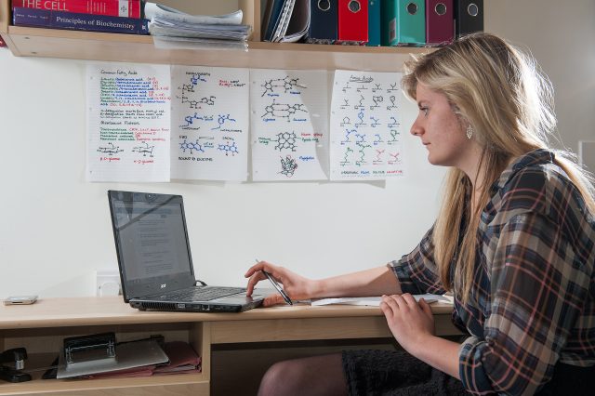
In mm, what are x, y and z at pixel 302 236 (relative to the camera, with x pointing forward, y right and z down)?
(1893, 16, 120)

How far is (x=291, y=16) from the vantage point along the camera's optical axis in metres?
1.63

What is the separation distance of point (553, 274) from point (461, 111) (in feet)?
1.31

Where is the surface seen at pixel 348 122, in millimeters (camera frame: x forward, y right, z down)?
(1919, 160, -240)

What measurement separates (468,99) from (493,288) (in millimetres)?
396

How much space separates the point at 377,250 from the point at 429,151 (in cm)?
65

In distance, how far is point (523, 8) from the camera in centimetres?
204

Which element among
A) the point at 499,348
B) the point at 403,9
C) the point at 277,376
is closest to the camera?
the point at 499,348

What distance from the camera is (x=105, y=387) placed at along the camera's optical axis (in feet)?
4.24

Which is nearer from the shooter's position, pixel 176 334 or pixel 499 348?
pixel 499 348

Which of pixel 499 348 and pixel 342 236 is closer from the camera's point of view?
pixel 499 348

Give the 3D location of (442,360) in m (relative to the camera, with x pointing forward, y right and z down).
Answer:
(1.11, 0.27, 0.30)

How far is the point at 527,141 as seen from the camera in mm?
1191

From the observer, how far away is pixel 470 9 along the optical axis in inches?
66.9

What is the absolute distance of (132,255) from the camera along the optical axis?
4.76 ft

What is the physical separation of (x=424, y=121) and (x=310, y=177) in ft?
1.99

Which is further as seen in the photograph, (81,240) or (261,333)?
(81,240)

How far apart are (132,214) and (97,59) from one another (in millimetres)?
545

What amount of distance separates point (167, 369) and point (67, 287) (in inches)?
20.3

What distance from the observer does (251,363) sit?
188 cm

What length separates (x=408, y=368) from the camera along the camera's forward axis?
135cm

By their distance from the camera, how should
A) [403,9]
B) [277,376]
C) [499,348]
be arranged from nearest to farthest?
[499,348] → [277,376] → [403,9]

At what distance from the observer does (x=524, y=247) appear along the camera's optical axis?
1.00m
